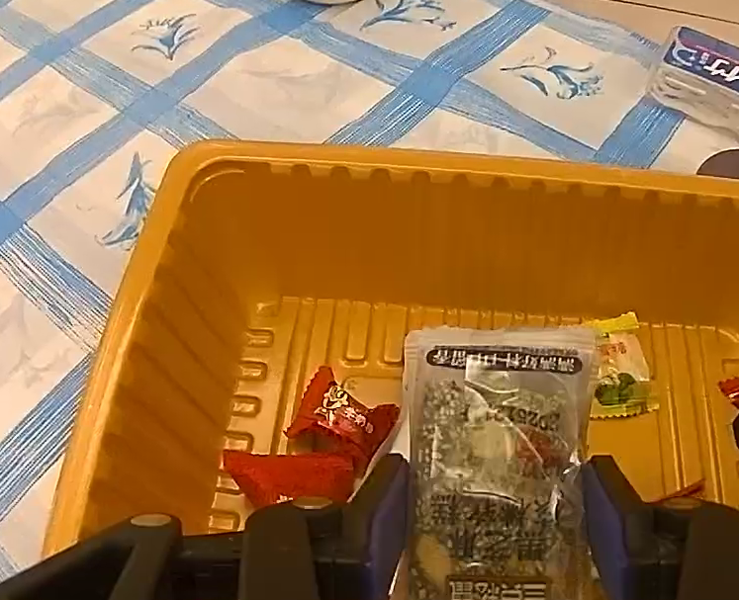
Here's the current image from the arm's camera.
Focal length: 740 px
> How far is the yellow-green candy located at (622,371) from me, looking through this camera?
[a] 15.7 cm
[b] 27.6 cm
b
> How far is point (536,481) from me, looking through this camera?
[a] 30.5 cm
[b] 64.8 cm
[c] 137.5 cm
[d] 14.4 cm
d
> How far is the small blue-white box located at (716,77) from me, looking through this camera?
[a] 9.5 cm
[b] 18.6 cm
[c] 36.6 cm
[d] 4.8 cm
c
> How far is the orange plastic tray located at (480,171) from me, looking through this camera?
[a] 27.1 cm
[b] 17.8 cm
a
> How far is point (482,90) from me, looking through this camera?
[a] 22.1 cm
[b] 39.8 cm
b
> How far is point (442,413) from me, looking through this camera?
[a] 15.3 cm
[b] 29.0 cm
a
